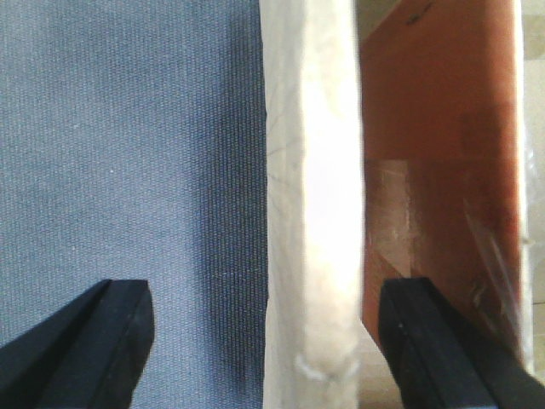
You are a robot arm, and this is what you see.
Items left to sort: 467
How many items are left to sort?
467 items
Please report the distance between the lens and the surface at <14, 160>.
~234 millimetres
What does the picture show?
A close-up from a gripper camera shows a pale, rounded vertical edge with blue-grey ribbed fabric on its left and a reddish-brown recess on its right, with two dark gripper fingers at the bottom.
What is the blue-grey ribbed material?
Fabric
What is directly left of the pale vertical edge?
The blue-grey fabric is directly left of the pale edge.
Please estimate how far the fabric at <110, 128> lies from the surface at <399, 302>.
~192 millimetres
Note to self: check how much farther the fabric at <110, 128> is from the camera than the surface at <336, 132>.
~166 millimetres
